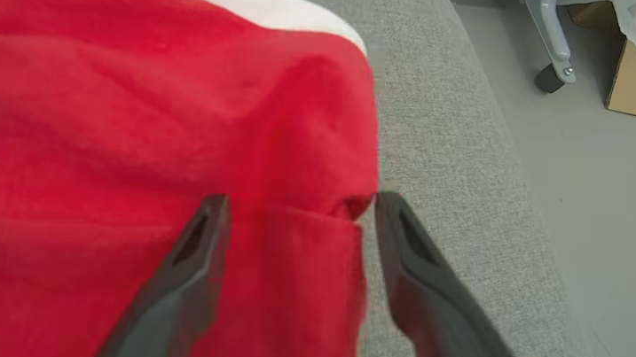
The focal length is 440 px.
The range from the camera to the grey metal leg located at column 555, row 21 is 77.0 cm.
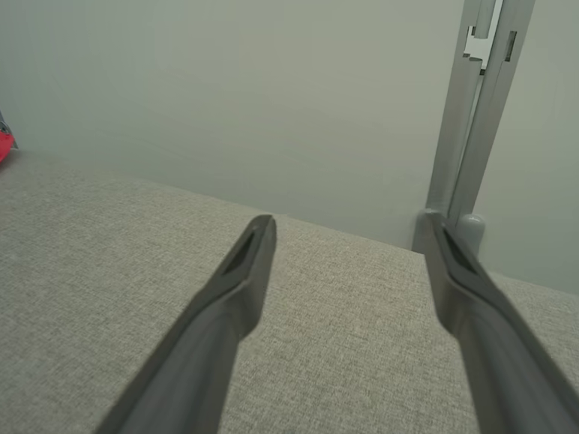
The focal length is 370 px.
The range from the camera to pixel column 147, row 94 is 61.8 cm.
